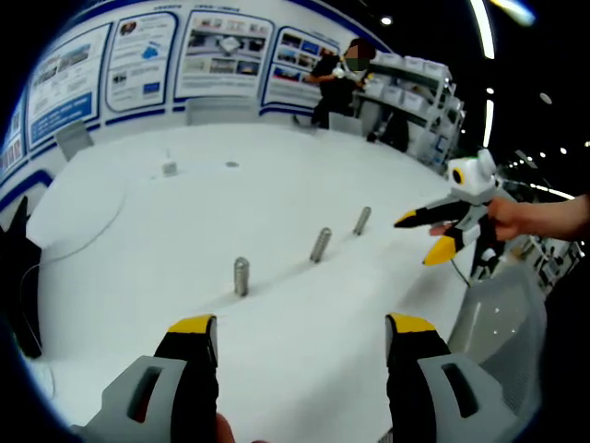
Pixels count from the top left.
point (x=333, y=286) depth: 254 millimeters
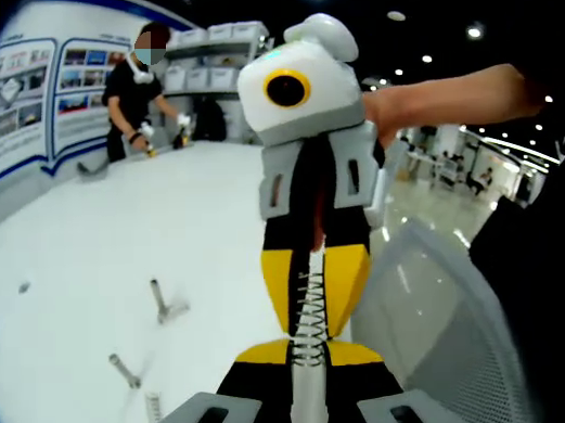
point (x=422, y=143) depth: 5095 millimeters
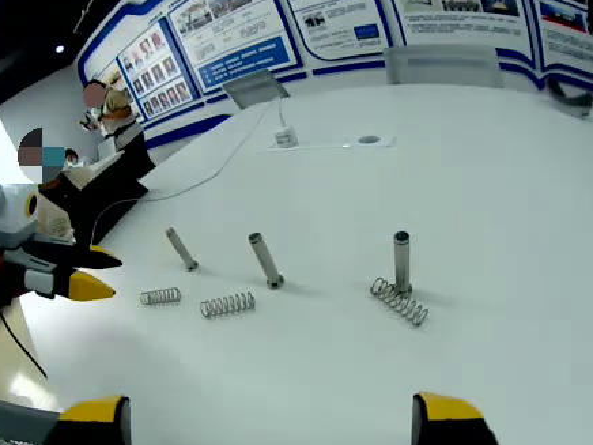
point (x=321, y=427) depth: 146 millimeters
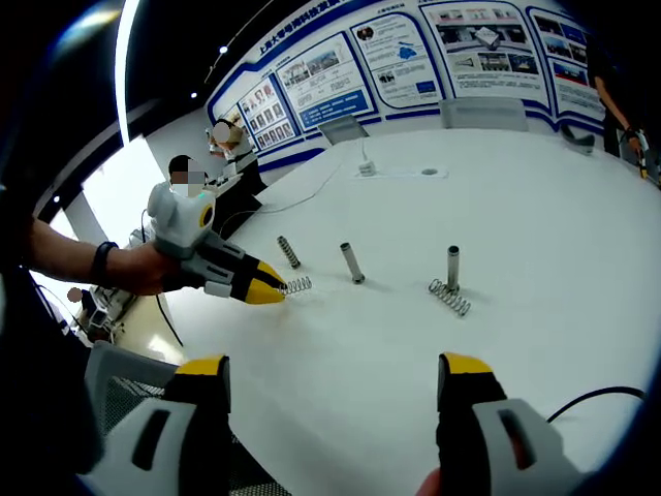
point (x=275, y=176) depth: 3693 millimeters
